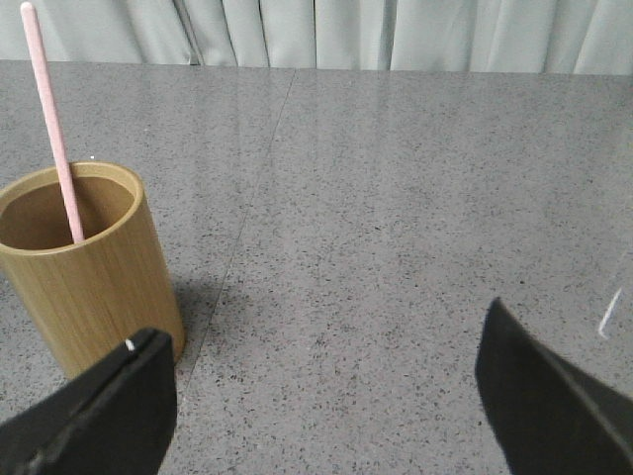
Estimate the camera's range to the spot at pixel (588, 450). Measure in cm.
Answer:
7.1
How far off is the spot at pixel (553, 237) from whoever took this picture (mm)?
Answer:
426
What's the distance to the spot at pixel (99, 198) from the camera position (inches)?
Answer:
12.0
